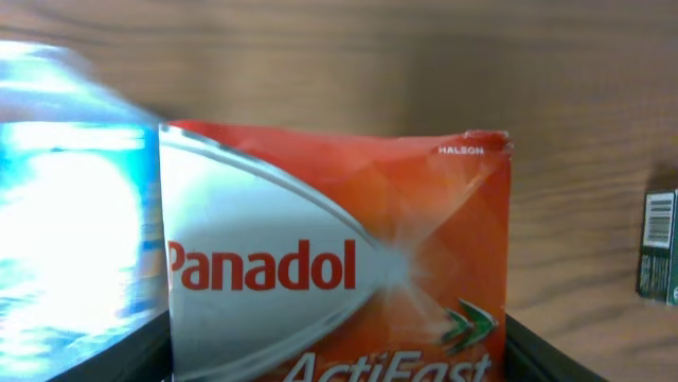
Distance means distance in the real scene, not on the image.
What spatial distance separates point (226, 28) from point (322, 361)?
0.874 feet

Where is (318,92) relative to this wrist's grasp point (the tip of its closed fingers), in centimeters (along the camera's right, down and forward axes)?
(-1.3, -10.5, 15.4)

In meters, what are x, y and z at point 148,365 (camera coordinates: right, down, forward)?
(-0.034, 0.032, 0.062)

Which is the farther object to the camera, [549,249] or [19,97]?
[19,97]

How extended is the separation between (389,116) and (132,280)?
0.676 feet

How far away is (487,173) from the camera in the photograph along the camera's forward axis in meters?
0.066

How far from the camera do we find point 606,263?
215 millimetres

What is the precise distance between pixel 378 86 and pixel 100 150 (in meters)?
0.197

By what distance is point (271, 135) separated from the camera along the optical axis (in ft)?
0.213

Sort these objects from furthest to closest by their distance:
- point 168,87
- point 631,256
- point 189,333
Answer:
point 168,87 > point 631,256 > point 189,333

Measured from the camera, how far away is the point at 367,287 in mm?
63

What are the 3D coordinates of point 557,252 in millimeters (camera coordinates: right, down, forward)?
(143, 40, 219)

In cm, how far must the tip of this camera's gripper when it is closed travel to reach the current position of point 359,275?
3.7

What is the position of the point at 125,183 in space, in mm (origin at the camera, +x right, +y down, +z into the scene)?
(-141, -4, 230)

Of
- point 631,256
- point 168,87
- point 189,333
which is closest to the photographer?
point 189,333

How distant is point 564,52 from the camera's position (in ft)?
0.745

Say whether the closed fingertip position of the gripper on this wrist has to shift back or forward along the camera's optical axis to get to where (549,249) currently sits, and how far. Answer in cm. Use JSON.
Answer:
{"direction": "forward", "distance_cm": 12.5}

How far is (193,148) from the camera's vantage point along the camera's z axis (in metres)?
0.063

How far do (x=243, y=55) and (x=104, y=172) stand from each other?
0.420 ft

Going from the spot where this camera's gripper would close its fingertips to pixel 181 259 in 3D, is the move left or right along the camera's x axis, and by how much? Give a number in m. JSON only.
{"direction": "left", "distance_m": 0.028}

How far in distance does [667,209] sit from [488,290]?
8.35 inches

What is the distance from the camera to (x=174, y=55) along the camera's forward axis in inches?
10.55

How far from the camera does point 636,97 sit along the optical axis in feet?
0.719

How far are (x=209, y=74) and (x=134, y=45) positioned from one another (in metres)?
0.071

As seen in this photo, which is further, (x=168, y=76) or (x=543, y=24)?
(x=168, y=76)

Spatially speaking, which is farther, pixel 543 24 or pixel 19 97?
pixel 19 97

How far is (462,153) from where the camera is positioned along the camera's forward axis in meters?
0.066
